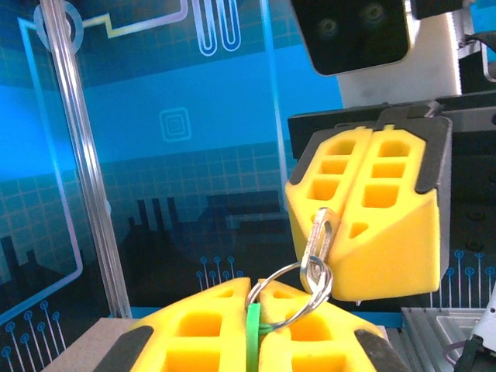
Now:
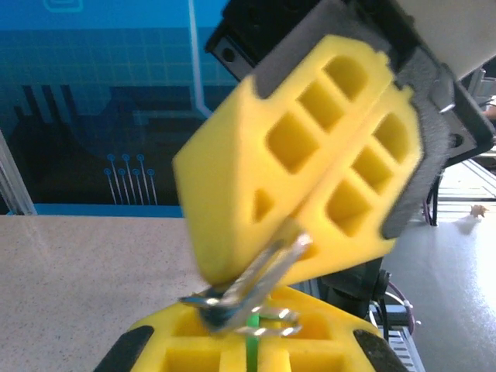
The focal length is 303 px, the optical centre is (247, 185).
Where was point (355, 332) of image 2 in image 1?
on the gripper
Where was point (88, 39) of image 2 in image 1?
[193, 158]
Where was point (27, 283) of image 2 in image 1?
out of view
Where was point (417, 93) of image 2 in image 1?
moved
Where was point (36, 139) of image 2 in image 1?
[141, 245]
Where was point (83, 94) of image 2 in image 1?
[184, 204]
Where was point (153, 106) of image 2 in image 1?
[244, 210]
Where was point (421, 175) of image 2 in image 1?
moved
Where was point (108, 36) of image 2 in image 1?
[208, 155]
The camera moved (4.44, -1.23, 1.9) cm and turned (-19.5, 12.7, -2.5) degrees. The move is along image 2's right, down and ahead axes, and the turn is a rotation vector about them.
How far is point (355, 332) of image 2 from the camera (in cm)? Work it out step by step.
In image 1: it moves with the camera, so can't triangulate
Estimated depth ≈ 6.1 cm
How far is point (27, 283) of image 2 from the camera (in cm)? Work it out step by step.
In image 1: out of view, so can't triangulate
Estimated depth ≈ 55.1 cm
